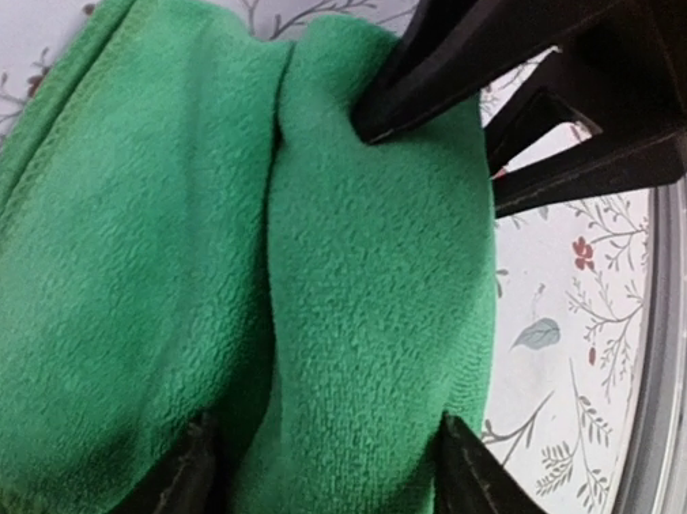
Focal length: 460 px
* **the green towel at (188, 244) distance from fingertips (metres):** 0.056
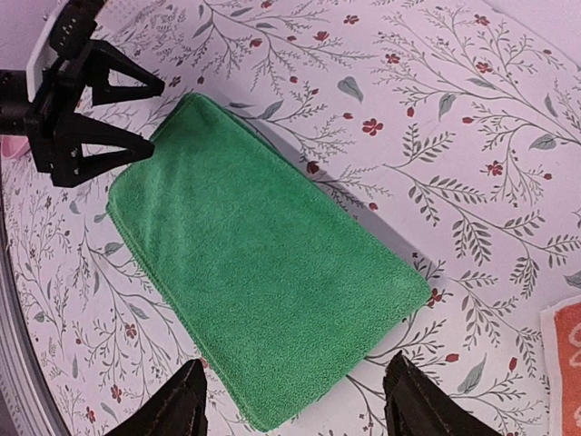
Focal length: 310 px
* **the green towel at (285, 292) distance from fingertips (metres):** 0.117
